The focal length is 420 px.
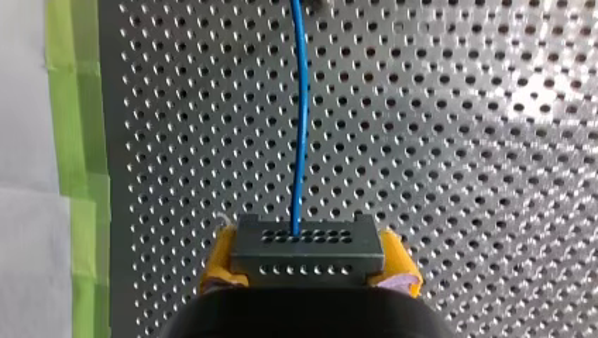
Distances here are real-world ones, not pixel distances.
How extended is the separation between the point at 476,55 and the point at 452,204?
0.404ft

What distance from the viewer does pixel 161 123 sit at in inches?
14.96

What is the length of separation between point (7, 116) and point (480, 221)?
440mm

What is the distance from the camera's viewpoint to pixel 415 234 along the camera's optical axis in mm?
374

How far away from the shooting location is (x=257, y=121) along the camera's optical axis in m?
0.37

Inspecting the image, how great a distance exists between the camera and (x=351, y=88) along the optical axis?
353 millimetres

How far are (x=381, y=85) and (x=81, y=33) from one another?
263 millimetres

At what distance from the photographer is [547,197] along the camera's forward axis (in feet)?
1.16

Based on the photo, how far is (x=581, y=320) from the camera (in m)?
0.38

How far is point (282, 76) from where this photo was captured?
0.36 metres

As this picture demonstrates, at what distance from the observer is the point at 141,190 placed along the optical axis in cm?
39.7

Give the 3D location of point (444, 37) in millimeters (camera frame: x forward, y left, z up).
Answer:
(336, -114, 113)

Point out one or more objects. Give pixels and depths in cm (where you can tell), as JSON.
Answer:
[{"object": "dark grey connector", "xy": [306, 244]}, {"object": "silver-grey bench", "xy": [457, 141], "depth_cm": 35.2}, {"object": "blue cable", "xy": [303, 106]}]

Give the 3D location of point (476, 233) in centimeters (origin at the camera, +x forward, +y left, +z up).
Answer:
(36.7, -15.1, -4.5)

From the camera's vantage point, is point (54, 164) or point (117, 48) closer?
point (117, 48)

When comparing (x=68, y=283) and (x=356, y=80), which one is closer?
(x=356, y=80)

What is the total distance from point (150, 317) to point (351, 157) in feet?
0.85
